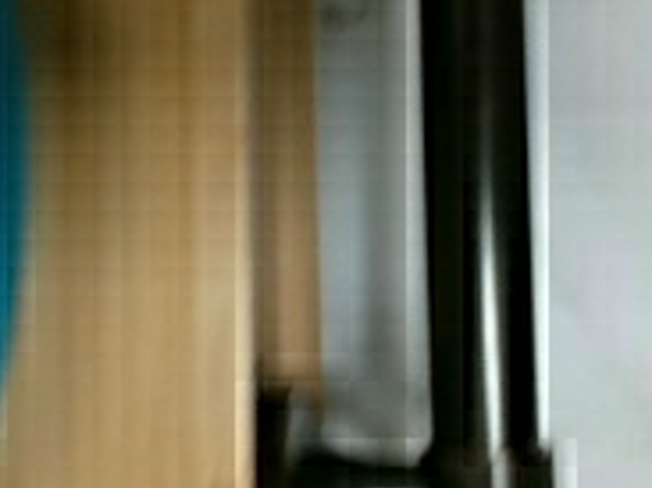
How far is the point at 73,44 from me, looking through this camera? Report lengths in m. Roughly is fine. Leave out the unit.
0.18
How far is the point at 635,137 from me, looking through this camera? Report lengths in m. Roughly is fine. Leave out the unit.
0.30
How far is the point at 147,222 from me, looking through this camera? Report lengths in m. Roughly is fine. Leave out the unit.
0.18
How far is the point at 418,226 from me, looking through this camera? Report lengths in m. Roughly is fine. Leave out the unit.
0.30
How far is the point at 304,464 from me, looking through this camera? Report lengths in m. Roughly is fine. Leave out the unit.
0.21
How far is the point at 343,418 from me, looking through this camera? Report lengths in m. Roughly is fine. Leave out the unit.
0.30
